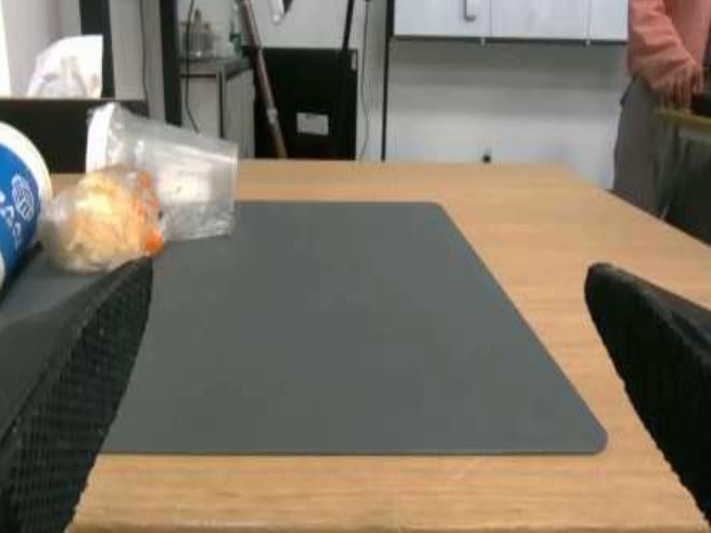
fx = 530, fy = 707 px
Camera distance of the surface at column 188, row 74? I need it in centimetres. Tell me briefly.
Depth: 173.0 centimeters.
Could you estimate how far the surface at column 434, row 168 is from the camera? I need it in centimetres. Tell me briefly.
Approximately 80.0 centimeters.
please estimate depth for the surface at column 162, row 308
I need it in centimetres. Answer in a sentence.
It's 35.7 centimeters away.
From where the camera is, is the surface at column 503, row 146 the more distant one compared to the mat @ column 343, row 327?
yes
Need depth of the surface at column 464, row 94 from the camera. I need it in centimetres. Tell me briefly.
Roughly 291.1 centimeters from the viewpoint.
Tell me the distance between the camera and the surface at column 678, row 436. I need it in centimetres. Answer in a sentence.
I'd estimate 9.8 centimeters.
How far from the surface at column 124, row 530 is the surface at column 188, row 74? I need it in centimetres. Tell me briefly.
Roughly 169.4 centimeters in a straight line.
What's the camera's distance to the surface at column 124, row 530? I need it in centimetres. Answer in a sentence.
I'd say 20.1 centimeters.
